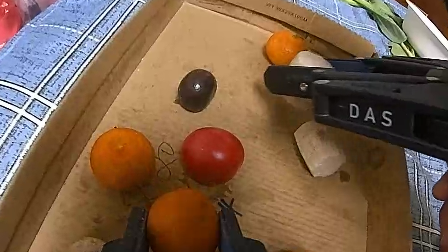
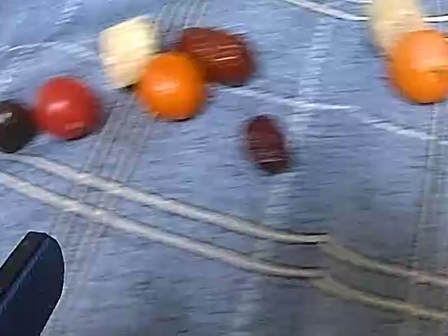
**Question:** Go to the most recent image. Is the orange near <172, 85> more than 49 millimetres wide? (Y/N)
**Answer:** N.

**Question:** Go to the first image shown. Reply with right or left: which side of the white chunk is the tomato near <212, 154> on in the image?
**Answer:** Left.

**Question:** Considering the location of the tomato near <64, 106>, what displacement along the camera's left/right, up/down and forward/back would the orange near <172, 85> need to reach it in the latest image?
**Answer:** Left 50 millimetres, down 10 millimetres, back 7 millimetres.

